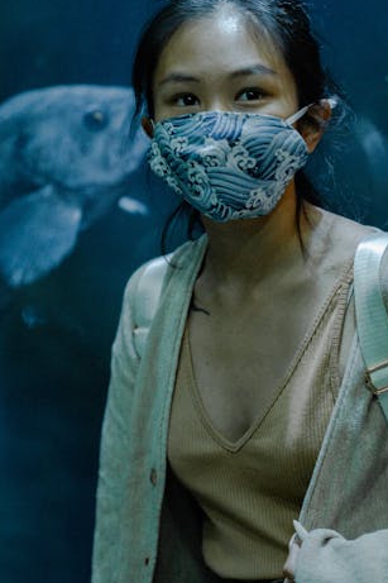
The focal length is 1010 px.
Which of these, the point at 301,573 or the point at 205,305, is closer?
the point at 301,573

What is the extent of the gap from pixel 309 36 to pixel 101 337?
3.93 feet

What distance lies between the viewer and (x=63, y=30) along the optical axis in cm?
273

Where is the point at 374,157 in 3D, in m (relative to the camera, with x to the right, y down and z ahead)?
(0.45, -0.33, 2.47)

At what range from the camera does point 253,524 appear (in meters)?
1.83

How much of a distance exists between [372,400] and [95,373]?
128cm

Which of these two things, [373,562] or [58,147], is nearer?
[373,562]

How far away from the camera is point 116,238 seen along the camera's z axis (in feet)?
9.12

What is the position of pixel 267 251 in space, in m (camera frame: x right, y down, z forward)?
(0.14, -0.08, 1.93)

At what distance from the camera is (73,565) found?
2887 millimetres

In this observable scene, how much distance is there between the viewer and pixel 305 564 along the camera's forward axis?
1630mm

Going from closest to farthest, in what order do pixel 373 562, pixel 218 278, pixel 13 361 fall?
pixel 373 562 < pixel 218 278 < pixel 13 361

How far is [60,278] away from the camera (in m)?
2.83

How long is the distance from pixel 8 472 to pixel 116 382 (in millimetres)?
891

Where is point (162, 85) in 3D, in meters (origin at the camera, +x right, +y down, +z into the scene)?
(-0.06, -0.39, 1.88)

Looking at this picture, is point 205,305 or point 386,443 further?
point 205,305

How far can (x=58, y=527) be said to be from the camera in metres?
2.90

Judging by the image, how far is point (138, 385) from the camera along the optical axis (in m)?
2.02

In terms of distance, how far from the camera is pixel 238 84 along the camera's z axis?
5.97ft

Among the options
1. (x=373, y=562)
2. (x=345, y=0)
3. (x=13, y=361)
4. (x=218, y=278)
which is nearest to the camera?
(x=373, y=562)

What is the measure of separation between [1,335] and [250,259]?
1.18 m

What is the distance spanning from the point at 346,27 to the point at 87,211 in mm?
863

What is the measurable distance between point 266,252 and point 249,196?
0.57ft
